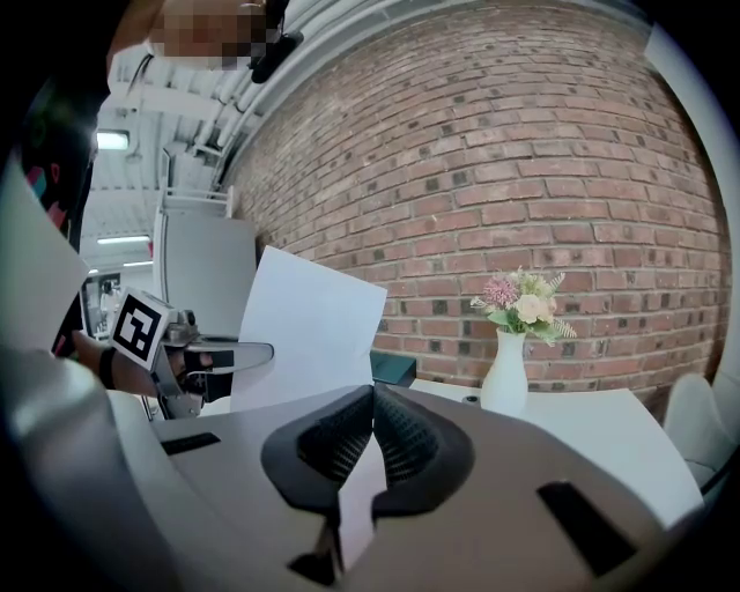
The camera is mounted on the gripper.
Input: Depth of pixel 414,353 minus depth of pixel 349,313?
Output: 29.5 cm
Input: Depth estimate for pixel 500,187, please.
Output: 35.7 cm
Input: depth from camera for pixel 465,306
Output: 45.0 cm
Input: camera distance: pixel 316,146 less than pixel 226,365? Answer yes or no.
Output: no
